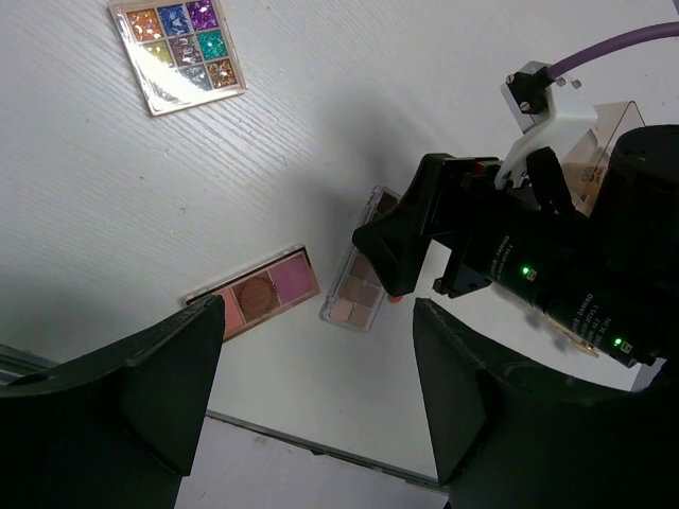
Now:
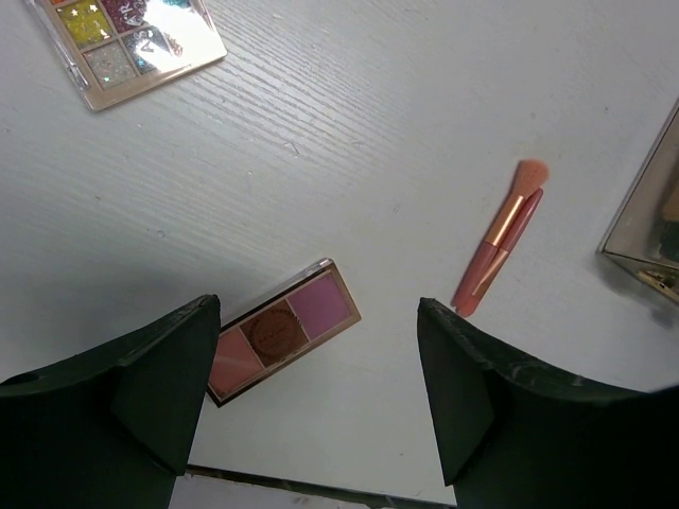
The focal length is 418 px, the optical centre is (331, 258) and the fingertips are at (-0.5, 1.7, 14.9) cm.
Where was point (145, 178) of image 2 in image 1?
[178, 168]
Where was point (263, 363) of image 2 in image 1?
[245, 319]
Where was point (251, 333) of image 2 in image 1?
[240, 293]
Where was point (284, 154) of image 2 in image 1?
[277, 164]
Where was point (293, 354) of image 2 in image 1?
[268, 314]
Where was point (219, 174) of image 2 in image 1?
[229, 172]
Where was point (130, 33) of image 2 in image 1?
[185, 67]
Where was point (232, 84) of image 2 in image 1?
[247, 110]
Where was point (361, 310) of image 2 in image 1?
[320, 285]
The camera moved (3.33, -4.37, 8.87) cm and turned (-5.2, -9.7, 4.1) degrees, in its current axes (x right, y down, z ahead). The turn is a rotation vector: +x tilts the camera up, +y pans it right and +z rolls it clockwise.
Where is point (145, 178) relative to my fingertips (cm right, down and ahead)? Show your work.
Same point in image 1: (178, 168)
Lens distortion: small
With the camera's turn undone = (178, 168) rotated by (5.2, 9.7, -4.1) degrees = (245, 141)
Shift in x = 245 - 145 = 100 px
Pixels from centre = 245 - 331 = -86 px
Depth = (focal length · move right - pixels from centre · move ahead) / shift = (418 · 3.33 - (-86) · 8.87) / 100 = (1391.94 - (-762.82)) / 100 = 2154.76 / 100 = 21.5 cm
Right of the camera = (x - centre x) · depth / focal length = (145 - 331) · 21.5 / 418 = -9.6 cm
Down from the camera = (y - centre y) · depth / focal length = (178 - 258) · 21.5 / 418 = -4.1 cm
Offset = (right, down, depth) - fingertips = (-9.6, -4.1, 21.5) - (-0.5, 1.7, 14.9) = (-9.1, -5.8, 6.6) cm
Would the fingertips close on that exact spot? no
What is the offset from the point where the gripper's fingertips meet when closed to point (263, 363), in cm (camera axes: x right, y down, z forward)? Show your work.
Same point in image 1: (245, 319)
Lens distortion: small
With the camera's turn undone = (245, 319) rotated by (5.2, 9.7, -4.1) degrees = (320, 283)
Shift in y = 283 - 363 = -80 px
Pixels from centre = 283 - 258 = 25 px
Depth = (focal length · move down - pixels from centre · move ahead) / shift = (418 · (-4.37) - 25 · 8.87) / (-80) = (-1826.66 - 221.75) / (-80) = -2048.41 / (-80) = 25.6 cm
Right of the camera = (x - centre x) · depth / focal length = (263 - 331) · 25.6 / 418 = -4.2 cm
Down from the camera = (y - centre y) · depth / focal length = (363 - 258) · 25.6 / 418 = 6.4 cm
Offset = (right, down, depth) - fingertips = (-4.2, 6.4, 25.6) - (-0.5, 1.7, 14.9) = (-3.7, 4.7, 10.7) cm
Would the fingertips close on that exact spot? no
